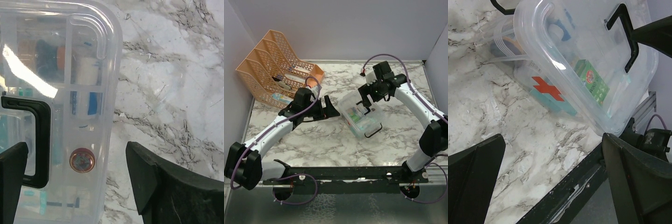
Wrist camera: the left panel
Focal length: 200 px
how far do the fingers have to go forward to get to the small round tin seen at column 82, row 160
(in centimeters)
1.4 centimeters
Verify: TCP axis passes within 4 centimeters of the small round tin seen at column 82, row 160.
no
